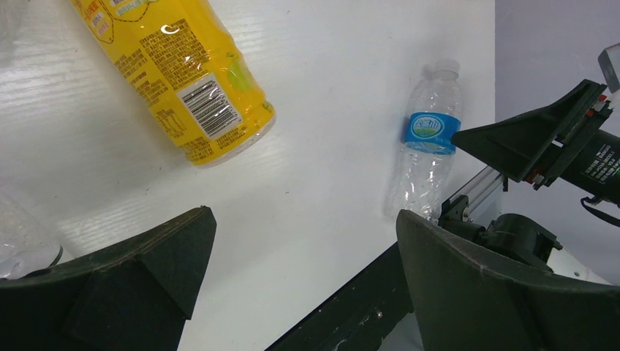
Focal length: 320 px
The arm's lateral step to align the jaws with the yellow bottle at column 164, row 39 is seven centimetres left.
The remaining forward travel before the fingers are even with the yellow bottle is eight centimetres.
